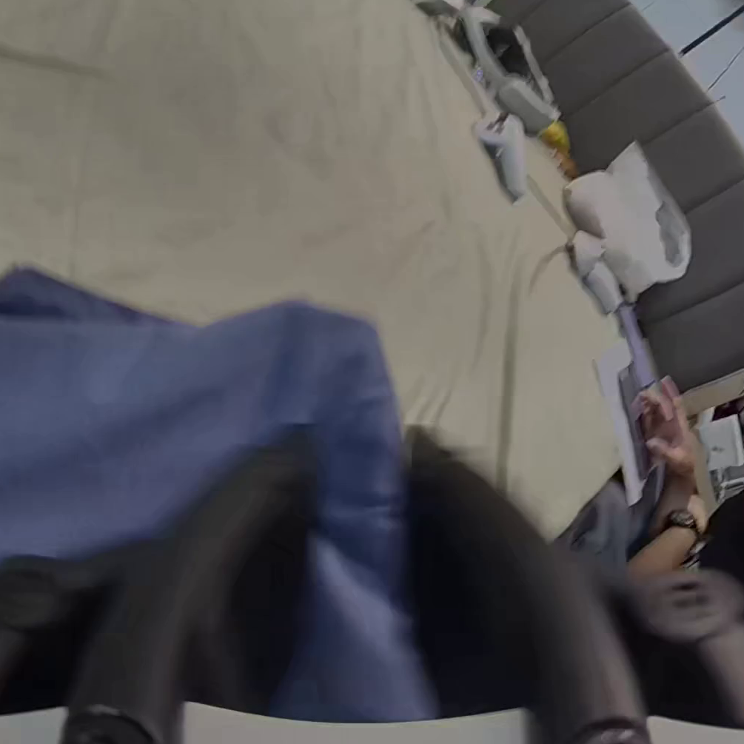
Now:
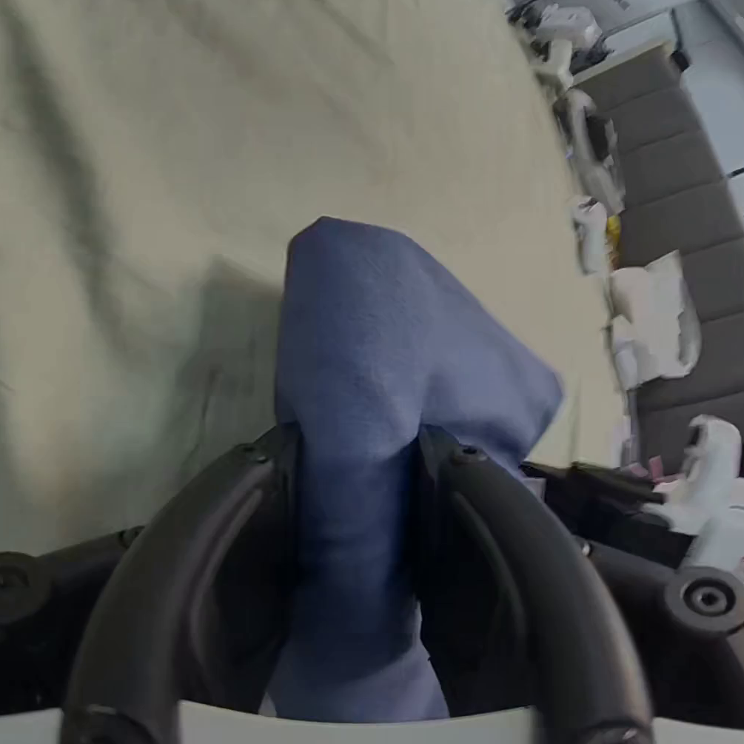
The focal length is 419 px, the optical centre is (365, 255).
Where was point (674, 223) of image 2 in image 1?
[626, 113]
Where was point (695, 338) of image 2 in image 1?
[683, 231]
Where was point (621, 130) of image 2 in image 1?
[536, 33]
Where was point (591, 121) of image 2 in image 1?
[495, 34]
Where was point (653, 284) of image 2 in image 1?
[618, 185]
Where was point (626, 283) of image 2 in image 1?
[586, 193]
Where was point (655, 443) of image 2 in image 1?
[670, 357]
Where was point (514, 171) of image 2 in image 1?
[349, 119]
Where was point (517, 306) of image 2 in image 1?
[350, 280]
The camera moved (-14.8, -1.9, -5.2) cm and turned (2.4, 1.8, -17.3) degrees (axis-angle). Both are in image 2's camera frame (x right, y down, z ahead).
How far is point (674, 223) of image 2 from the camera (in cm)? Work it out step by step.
Same point in image 1: (626, 113)
Lens distortion: too large to triangulate
Depth: about 82.7 cm
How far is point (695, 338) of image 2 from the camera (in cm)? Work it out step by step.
Same point in image 1: (683, 231)
Lens distortion: too large to triangulate
Depth: about 68.7 cm
